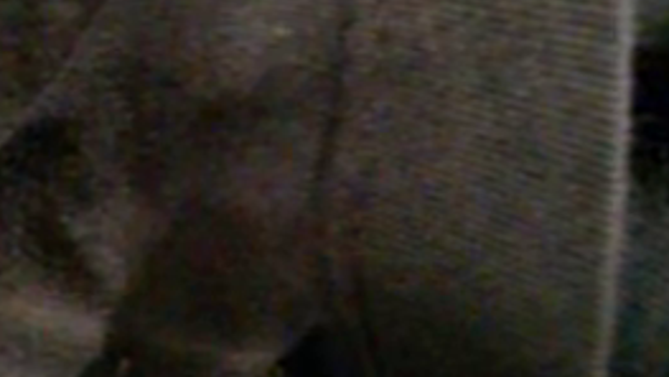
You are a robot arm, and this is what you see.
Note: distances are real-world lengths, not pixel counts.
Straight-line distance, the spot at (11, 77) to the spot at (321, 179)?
4.0 cm
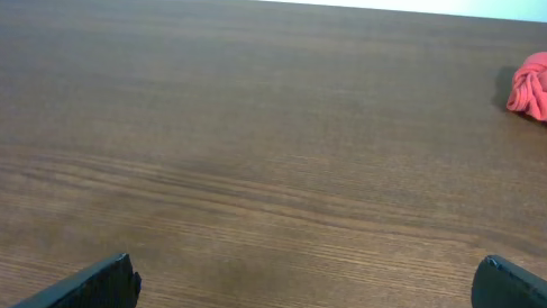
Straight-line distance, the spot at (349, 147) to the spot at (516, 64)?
27.6 cm
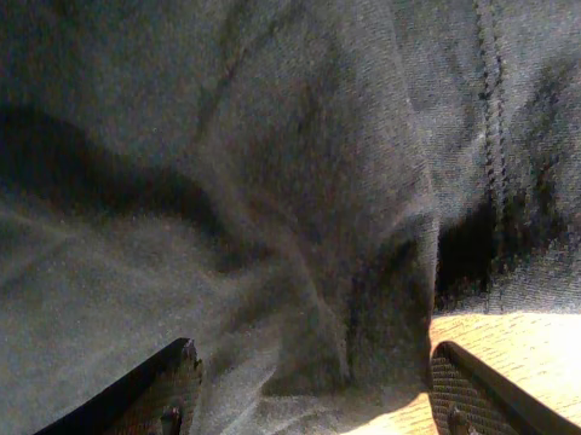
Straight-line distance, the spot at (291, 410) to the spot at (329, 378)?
2.4 cm
